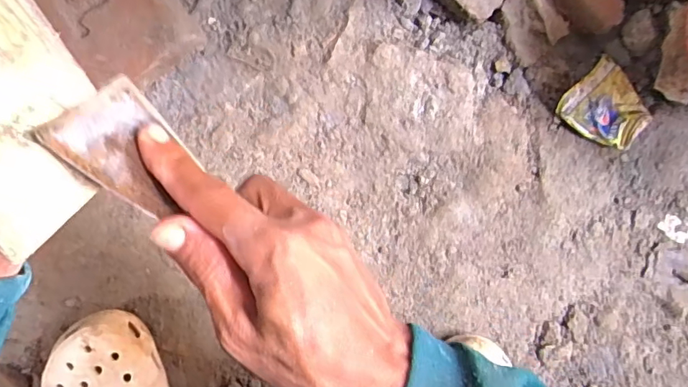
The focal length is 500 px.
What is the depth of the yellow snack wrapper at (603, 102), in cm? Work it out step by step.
Opposite edges: (571, 86), (630, 145)
True size ≈ 8.6 cm
Apparent size = √((630 - 571)² + (145 - 86)²) = 83 px
Distance = focal length · true size / apparent size = 500 · 8.6 / 83 = 51.8 cm
